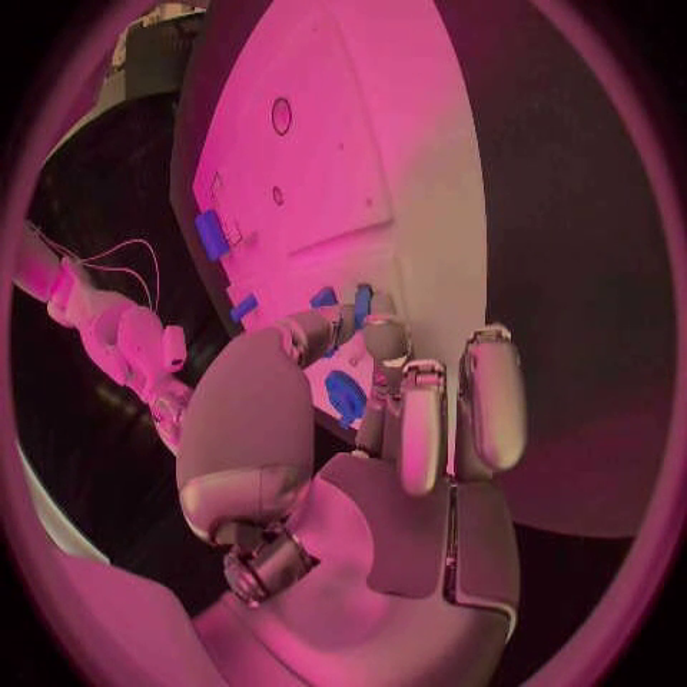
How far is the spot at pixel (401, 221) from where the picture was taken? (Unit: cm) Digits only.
9.9
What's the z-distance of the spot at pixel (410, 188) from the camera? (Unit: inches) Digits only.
3.4
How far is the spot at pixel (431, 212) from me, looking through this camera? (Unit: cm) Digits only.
8.7
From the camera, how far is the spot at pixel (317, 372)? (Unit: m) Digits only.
0.269
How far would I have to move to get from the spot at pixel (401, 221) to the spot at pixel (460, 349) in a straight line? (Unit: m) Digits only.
0.075
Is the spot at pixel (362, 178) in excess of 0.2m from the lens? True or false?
false
